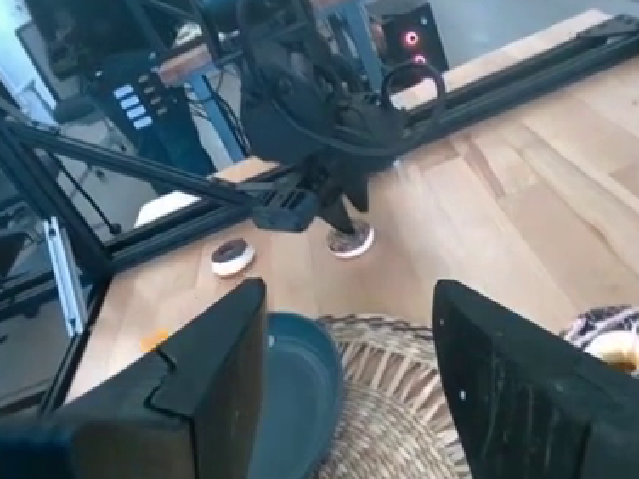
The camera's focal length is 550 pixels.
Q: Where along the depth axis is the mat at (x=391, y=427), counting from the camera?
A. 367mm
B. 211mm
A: A
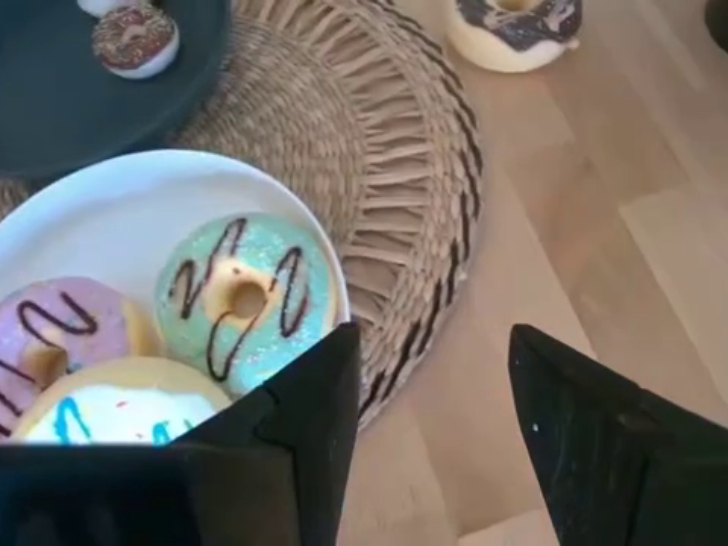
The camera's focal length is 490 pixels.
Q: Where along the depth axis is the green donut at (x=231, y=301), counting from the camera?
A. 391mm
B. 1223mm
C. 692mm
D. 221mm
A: D
